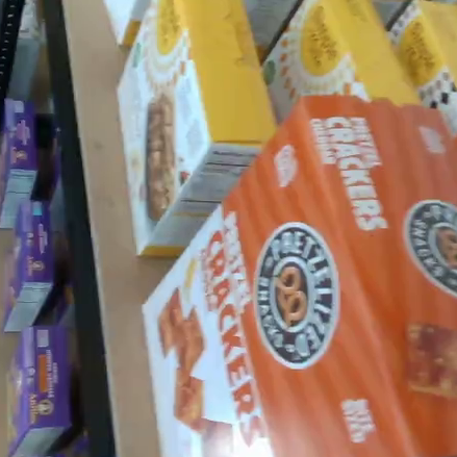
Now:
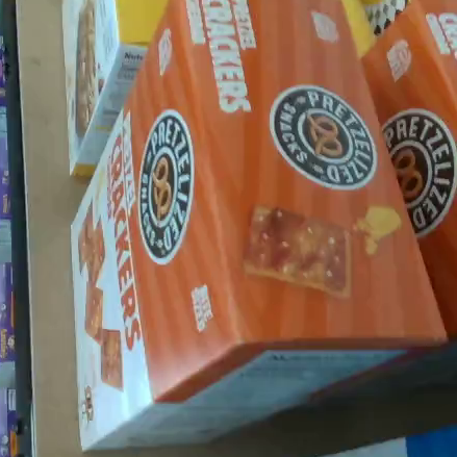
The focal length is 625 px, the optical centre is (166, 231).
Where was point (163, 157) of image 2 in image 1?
[292, 266]
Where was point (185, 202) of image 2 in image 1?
[328, 314]
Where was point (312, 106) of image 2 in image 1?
[438, 220]
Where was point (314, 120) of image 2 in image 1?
[442, 233]
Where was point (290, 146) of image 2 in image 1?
[427, 261]
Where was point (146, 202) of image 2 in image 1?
[267, 304]
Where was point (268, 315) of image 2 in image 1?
[438, 433]
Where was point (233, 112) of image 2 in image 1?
[372, 230]
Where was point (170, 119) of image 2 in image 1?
[299, 231]
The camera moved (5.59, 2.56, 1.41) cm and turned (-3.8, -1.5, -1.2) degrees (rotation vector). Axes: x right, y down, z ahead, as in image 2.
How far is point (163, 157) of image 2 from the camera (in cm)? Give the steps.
In image 1: (292, 266)
Lens distortion: small
With the camera's turn undone = (292, 266) rotated by (3.8, 1.5, 1.2) degrees = (309, 227)
Parallax in x = 309 - 163 = 146 px
Pixels from centre = 309 - 166 = 143 px
Depth = (focal length × move right - pixels from centre × move ahead) / parallax = (625 × 5.59 - 143 × 1.41) / 146 = (3493.75 - 201.63) / 146 = 3292.12 / 146 = 22.5 cm
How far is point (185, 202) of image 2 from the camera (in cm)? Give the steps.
In image 1: (328, 314)
Lens distortion: small
With the camera's turn undone = (328, 314) rotated by (3.8, 1.5, 1.2) degrees = (343, 276)
Parallax in x = 343 - 185 = 158 px
Pixels from centre = 343 - 166 = 177 px
Depth = (focal length × move right - pixels from centre × move ahead) / parallax = (625 × 5.59 - 177 × 1.41) / 158 = (3493.75 - 249.57) / 158 = 3244.18 / 158 = 20.5 cm
